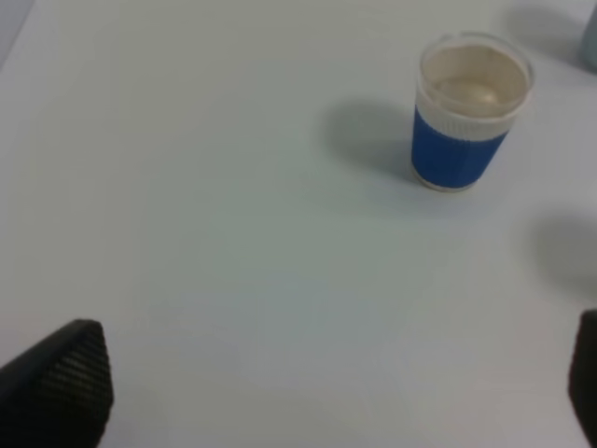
Q: What's the camera depth reading for the blue-sleeved cup at (465, 112)?
A: around 346 mm
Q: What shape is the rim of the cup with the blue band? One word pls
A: Round
Q: Work out how much farther point (217, 45) lies from the camera than point (323, 229) does.
A: around 122 mm
Q: Next: depth of point (562, 254) minus depth of point (185, 429).
A: around 75 mm
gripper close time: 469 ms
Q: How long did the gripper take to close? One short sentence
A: The gripper took 469 ms to close.
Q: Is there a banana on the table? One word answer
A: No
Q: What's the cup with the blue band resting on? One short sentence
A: It's resting on a pale, smooth tabletop.
Q: What depth would a depth sensor at the camera report for point (372, 131)?
A: around 470 mm
